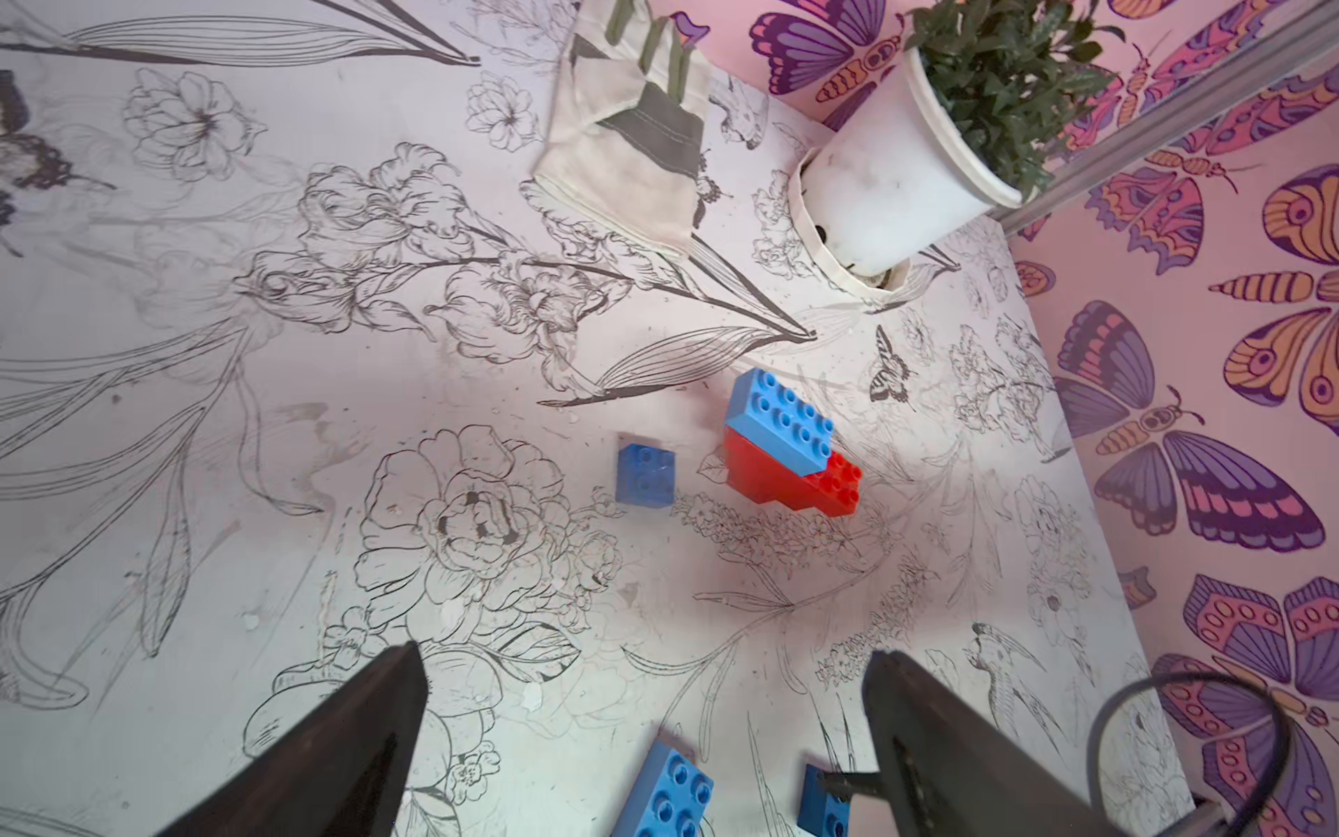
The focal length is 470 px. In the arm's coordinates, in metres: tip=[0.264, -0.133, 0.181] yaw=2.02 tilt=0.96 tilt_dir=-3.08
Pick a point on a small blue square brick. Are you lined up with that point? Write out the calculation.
Small blue square brick: at (671, 789)
Going straight down, the gripper lands at: (485, 645)
Offset right in the picture ≈ 0.096 m
Offset up in the picture ≈ -0.064 m
Picture right, in the arm's axes = (cos(yaw), sin(yaw)) = (cos(2.02), sin(2.02)) = (-0.434, 0.901)
Picture up, in the arm's axes = (-sin(yaw), cos(yaw)) = (-0.901, -0.434)
Move = offset right * picture right + offset up * picture up = 0.096 * (-0.434, 0.901) + (-0.064) * (-0.901, -0.434) = (0.016, 0.114) m
Target = tip + move = (0.264, -0.133) + (0.016, 0.114) = (0.280, -0.019) m
Distance to move = sqrt(0.016^2 + 0.114^2) = 0.115 m
Lined up (within 0.02 m)? 0.115 >= 0.02, so no
